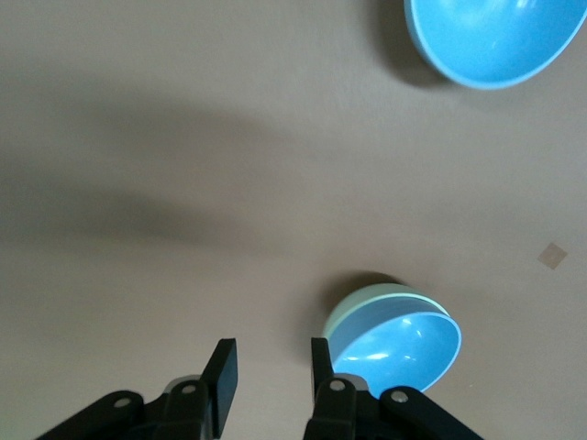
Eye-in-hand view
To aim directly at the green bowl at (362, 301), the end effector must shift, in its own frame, down.
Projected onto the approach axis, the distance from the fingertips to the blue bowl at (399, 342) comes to 19.4 cm.
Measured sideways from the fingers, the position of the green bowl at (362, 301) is 6.9 cm right.
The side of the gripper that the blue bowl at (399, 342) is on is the right.
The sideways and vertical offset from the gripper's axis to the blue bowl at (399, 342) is 11.6 cm right and 7.7 cm down.
